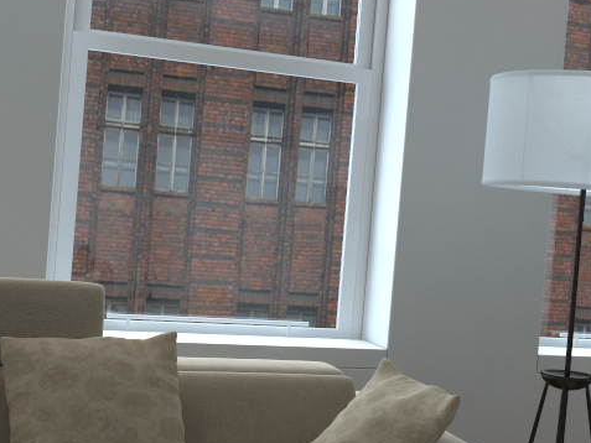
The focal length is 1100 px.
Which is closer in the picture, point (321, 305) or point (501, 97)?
point (501, 97)

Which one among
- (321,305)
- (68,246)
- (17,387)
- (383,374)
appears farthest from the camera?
(321,305)

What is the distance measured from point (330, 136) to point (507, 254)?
35.8 inches

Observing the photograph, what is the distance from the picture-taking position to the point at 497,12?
14.9 ft

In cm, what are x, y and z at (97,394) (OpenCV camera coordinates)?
(-55, 49, 315)

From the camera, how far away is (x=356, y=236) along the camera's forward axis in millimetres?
4762

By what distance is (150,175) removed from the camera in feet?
14.9

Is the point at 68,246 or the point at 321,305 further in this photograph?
the point at 321,305

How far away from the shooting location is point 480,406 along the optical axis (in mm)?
4591

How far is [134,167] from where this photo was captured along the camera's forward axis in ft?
14.8

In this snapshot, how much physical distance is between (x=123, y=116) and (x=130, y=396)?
1.62 m

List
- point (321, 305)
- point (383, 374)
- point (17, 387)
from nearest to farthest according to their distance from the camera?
point (17, 387), point (383, 374), point (321, 305)

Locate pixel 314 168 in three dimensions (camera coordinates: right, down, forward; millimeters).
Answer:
(82, -224, 4709)

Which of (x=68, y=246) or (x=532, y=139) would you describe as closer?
(x=532, y=139)

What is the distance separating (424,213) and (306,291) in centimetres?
63

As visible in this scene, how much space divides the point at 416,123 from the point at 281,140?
588 mm

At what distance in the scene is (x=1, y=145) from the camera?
4.05 m

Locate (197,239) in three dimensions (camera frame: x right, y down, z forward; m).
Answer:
(-0.40, 0.07, 4.59)

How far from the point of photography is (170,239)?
4.56m

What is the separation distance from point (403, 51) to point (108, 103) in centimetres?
121

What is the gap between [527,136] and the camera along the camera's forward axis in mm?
3451

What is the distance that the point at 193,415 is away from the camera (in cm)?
337

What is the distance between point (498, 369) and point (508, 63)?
1.30 m
